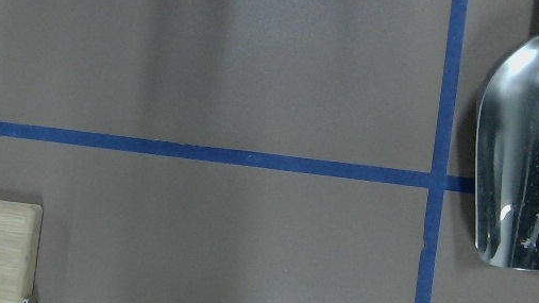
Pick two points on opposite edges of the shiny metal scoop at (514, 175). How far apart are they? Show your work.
Real size ≈ 12.8 cm
Edges: (514, 52), (514, 267)
Size in pixels = 267 - 52 = 215 px
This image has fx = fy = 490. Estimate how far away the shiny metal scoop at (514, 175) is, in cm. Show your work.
Depth = focal length * real size / size in pixels = 490 * 12.8 / 215 = 29.2 cm
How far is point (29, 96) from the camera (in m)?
0.340
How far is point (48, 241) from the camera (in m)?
0.336
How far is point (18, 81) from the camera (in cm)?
34.0
